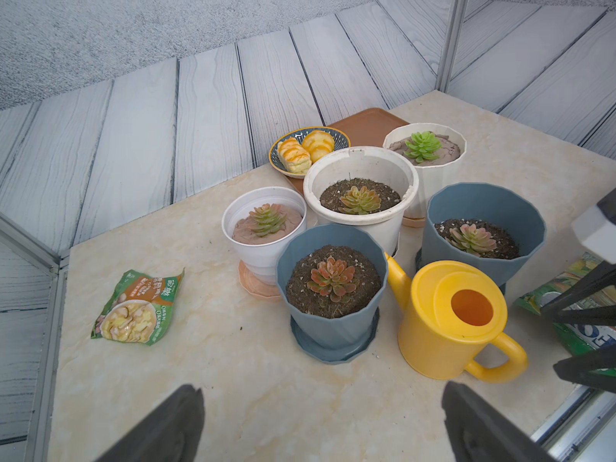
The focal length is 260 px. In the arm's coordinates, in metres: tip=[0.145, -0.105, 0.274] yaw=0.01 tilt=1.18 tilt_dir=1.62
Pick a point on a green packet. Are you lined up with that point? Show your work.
Green packet: pixel (592, 335)
Where the gripper would land if it went straight down: (335, 455)
Offset right in the picture ≈ 0.336 m
Offset up in the picture ≈ 0.112 m
Picture right, in the arm's axes = (cos(yaw), sin(yaw)) = (cos(0.01), sin(0.01)) = (1.000, 0.010)
Picture up, in the arm's axes = (-sin(yaw), cos(yaw)) = (-0.010, 1.000)
Move = offset right · picture right + offset up · picture up = 0.336 · (1.000, 0.010) + 0.112 · (-0.010, 1.000) = (0.335, 0.115) m
Target = tip + move = (0.145, -0.105) + (0.335, 0.115) = (0.480, 0.010) m
Length of the move = √(0.335² + 0.115²) = 0.354 m
Lined up (within 0.02 m)? 0.354 ≥ 0.02, so no
